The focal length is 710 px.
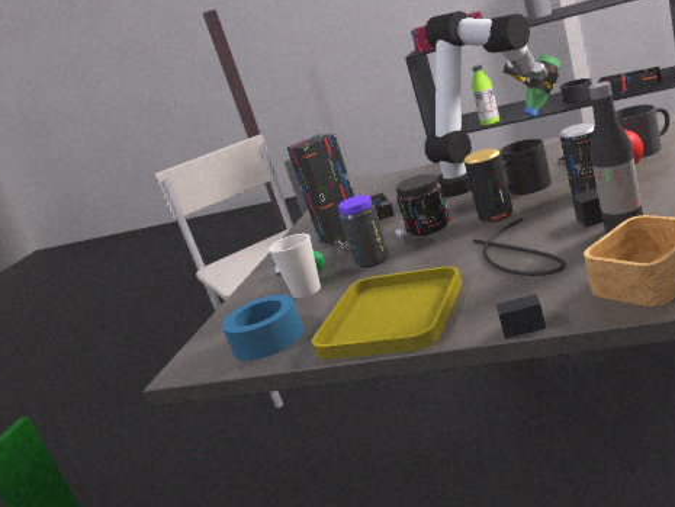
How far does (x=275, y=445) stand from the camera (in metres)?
2.326

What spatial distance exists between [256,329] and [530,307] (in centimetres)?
39.9

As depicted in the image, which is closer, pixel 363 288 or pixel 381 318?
pixel 381 318

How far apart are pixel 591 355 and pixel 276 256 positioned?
4.559 feet

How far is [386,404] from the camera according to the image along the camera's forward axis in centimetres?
232.4

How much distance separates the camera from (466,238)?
1.228m

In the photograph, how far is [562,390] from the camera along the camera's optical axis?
2076mm

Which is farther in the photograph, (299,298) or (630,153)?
(299,298)

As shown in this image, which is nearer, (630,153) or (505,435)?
(630,153)

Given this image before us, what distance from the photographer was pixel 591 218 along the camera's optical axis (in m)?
1.105

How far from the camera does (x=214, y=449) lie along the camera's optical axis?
2424 millimetres

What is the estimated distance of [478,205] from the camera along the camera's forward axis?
1.260 meters

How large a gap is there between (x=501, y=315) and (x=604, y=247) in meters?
0.185

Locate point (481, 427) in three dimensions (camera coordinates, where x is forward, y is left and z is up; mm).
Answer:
(2045, -421, -512)

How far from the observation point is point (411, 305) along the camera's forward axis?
1046mm

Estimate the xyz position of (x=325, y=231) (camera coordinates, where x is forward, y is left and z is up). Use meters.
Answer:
(1.419, 0.022, 0.044)

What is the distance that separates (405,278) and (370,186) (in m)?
0.649

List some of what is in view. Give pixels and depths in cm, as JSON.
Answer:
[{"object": "cube", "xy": [588, 208], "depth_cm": 109.9}, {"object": "cup", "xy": [296, 265], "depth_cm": 118.9}, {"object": "tray", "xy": [389, 314], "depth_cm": 104.3}, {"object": "can", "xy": [578, 157], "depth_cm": 119.6}]
